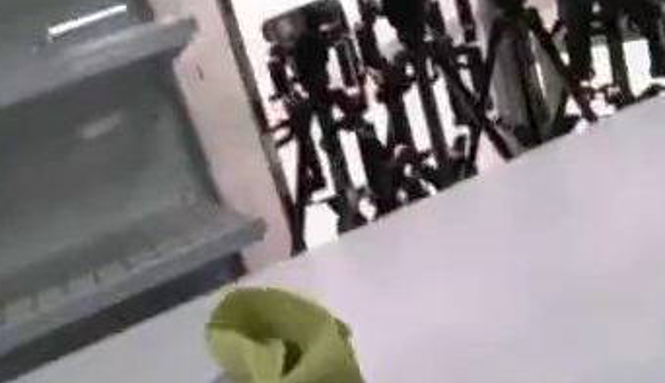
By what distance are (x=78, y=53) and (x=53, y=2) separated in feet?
1.401

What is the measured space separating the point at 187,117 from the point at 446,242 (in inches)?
37.41

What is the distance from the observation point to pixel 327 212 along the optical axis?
1.478 meters

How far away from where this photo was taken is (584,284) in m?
0.458

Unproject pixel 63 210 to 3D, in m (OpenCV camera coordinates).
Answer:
(-0.575, 0.039, 1.306)

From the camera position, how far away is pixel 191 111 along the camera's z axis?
1450 mm

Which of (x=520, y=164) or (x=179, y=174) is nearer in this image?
(x=520, y=164)

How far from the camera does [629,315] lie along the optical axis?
40.6 centimetres

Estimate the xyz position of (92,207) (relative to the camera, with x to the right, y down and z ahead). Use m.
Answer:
(-0.520, 0.031, 1.334)

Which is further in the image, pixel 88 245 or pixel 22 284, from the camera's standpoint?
pixel 88 245

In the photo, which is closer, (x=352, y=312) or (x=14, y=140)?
(x=352, y=312)

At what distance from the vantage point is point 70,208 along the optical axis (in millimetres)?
1313

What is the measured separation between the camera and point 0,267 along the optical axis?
1.253 meters

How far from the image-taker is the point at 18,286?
1152mm

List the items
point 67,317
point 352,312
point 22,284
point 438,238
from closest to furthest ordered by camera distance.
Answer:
point 352,312, point 438,238, point 67,317, point 22,284

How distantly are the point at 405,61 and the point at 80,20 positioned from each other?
0.708 m

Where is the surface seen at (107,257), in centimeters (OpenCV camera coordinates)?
(-42.9, 12.4, 117.4)

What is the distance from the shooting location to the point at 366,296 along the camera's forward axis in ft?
1.757

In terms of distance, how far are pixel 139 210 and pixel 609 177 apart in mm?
1006

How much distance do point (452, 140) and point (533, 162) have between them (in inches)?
35.15

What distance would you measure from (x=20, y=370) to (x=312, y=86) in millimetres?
842

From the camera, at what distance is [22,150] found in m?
1.262

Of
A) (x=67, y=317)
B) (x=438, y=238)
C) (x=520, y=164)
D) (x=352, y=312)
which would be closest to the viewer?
(x=352, y=312)
